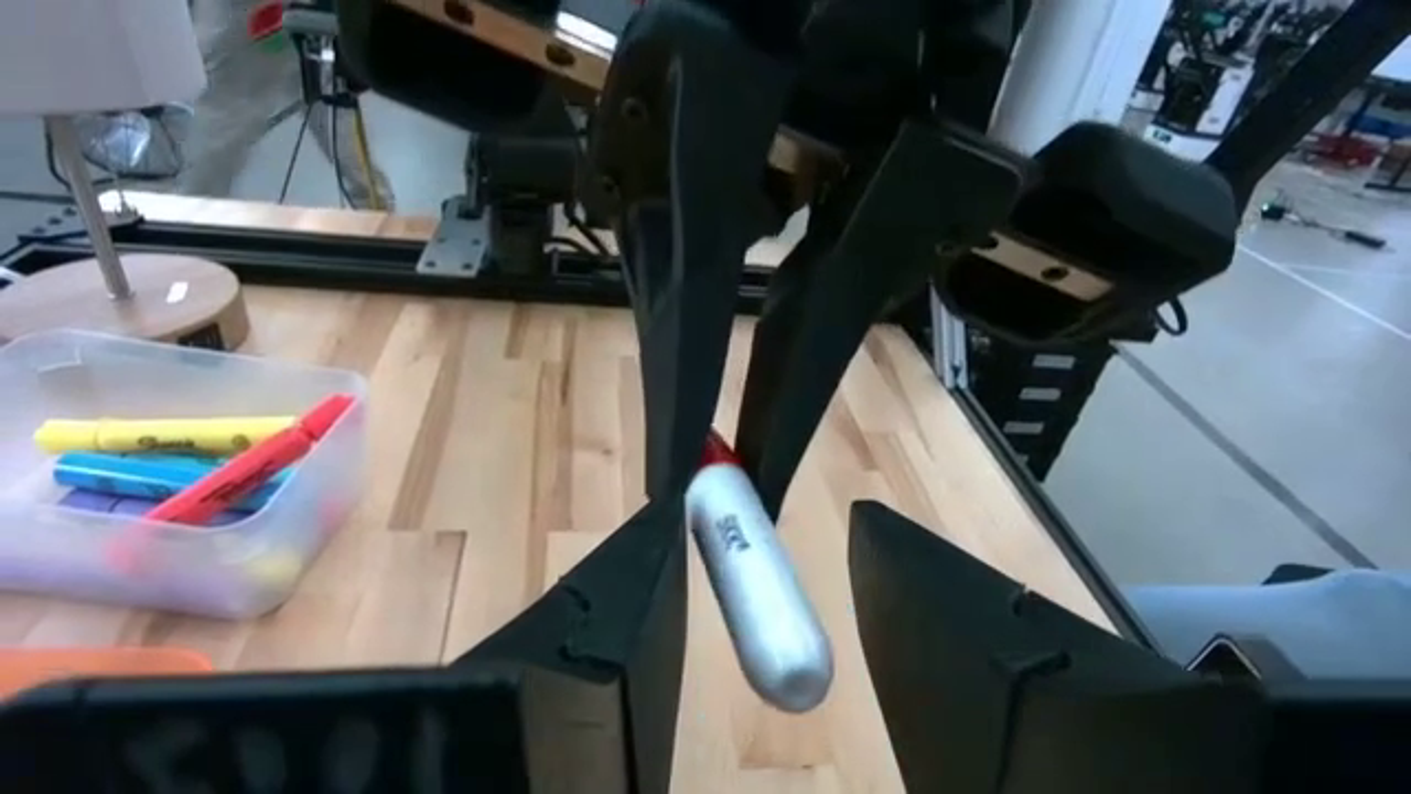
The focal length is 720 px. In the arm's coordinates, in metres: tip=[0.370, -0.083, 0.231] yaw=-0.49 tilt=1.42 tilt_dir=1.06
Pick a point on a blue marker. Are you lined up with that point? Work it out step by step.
Blue marker: at (124, 475)
Where the gripper would land if lowered vertically: (777, 528)
Gap right in the picture ≈ -0.280 m
Gap up in the picture ≈ 0.203 m
Picture right, in the arm's axes = (cos(yaw), sin(yaw)) = (cos(-0.49), sin(-0.49)) = (0.882, -0.471)
Picture up, in the arm's axes = (-sin(yaw), cos(yaw)) = (0.471, 0.882)
Move = gap right · picture right + gap up · picture up = -0.280 · (0.882, -0.471) + 0.203 · (0.471, 0.882) = (-0.151, 0.311) m
New position = tip + move = (0.370, -0.083) + (-0.151, 0.311) = (0.219, 0.228) m
Length of the move = √((-0.151)² + 0.311²) = 0.346 m
Lined up (within 0.02 m)? 0.346 ≥ 0.02, so no
